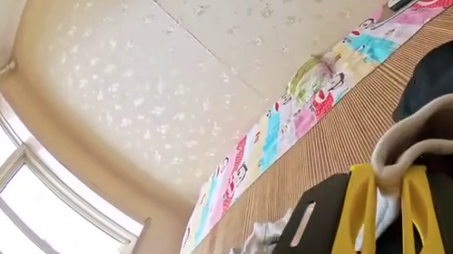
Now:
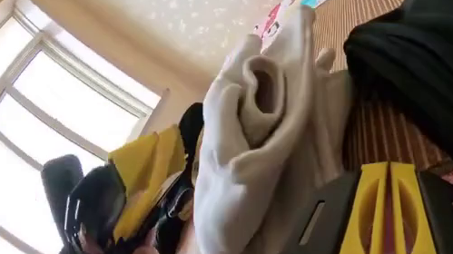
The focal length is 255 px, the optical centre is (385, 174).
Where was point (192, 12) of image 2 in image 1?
[165, 144]
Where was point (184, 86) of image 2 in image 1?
[164, 214]
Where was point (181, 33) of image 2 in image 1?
[157, 163]
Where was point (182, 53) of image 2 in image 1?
[159, 182]
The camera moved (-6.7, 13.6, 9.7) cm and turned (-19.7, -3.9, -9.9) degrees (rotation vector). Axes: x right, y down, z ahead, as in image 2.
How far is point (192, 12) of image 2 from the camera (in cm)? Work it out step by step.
In image 1: (165, 144)
Lens distortion: too large to triangulate
Depth ~ 118.5 cm
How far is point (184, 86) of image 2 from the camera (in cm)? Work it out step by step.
In image 1: (164, 214)
Lens distortion: too large to triangulate
Depth ~ 152.3 cm
